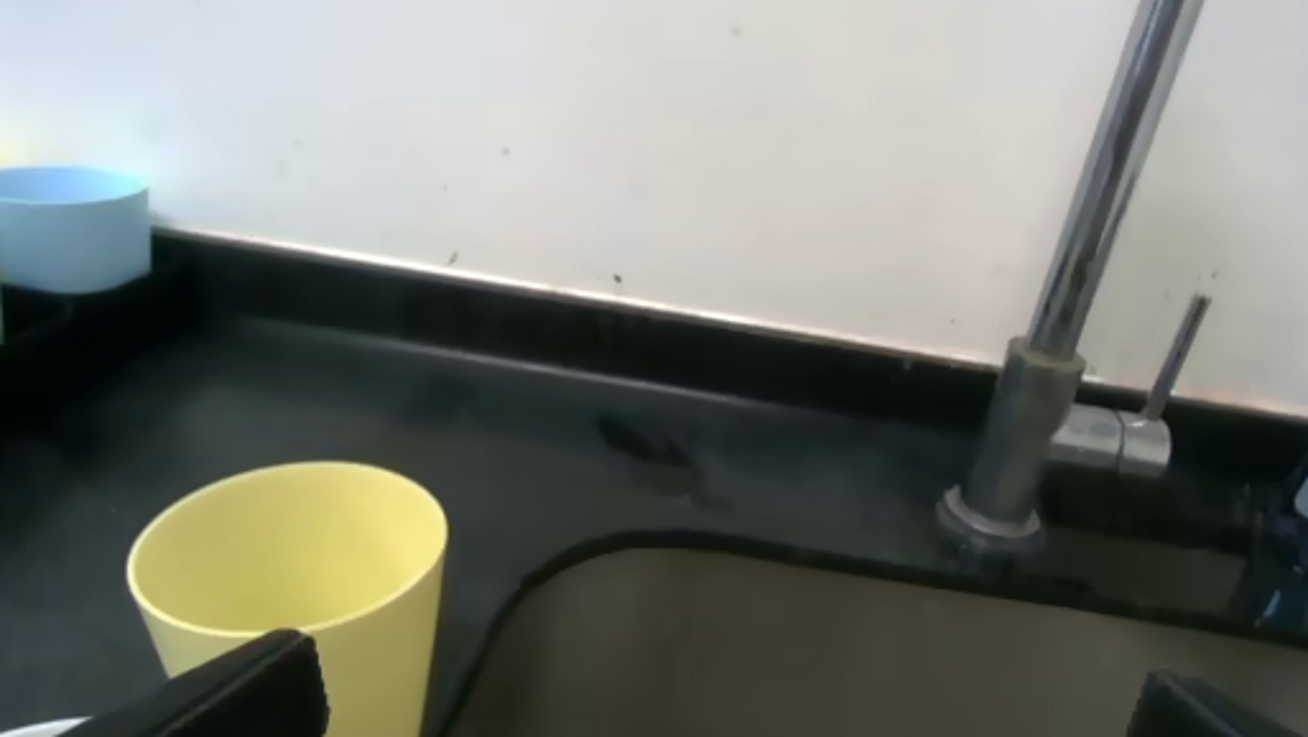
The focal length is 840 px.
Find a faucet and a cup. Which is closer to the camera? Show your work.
Faucet: pixel (1044, 429), depth ≈ 39.4 cm
Cup: pixel (302, 547), depth ≈ 26.3 cm
Comparison: 26.3 < 39.4
Closer: cup
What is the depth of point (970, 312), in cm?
48.9
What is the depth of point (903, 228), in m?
0.470
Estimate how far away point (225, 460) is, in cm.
39.0
